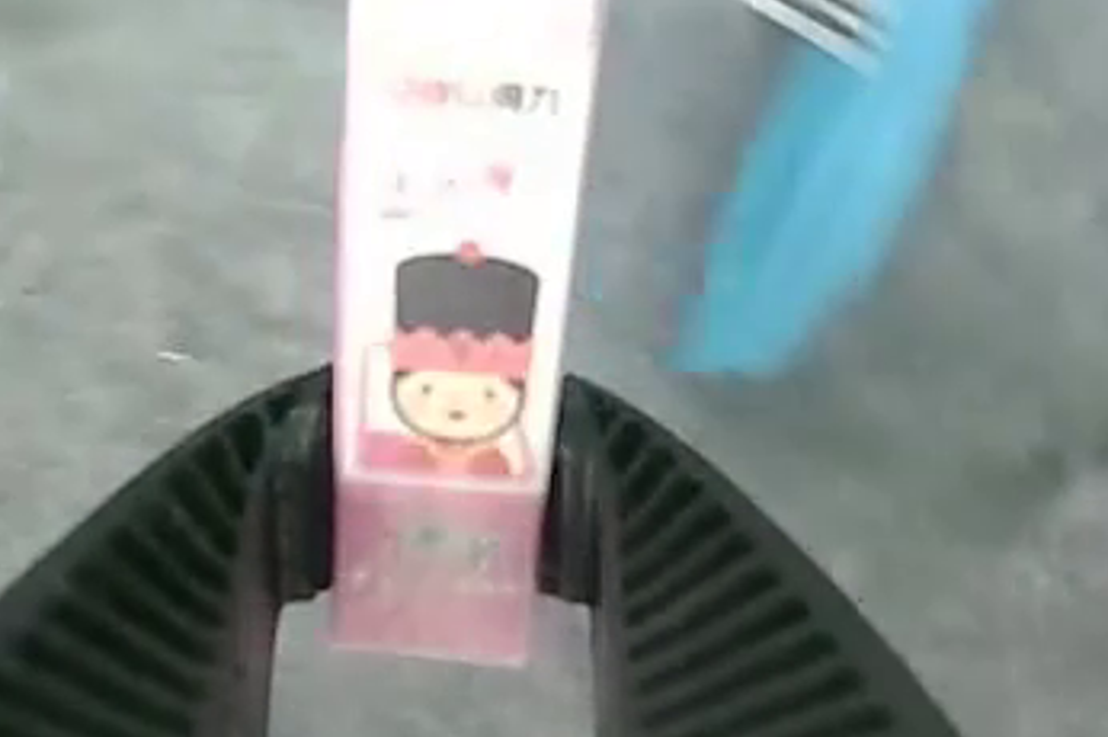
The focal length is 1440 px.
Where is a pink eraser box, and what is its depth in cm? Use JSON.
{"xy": [465, 225], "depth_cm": 11.1}
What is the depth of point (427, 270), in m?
0.11
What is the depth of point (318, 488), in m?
0.12
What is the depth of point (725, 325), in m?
0.23
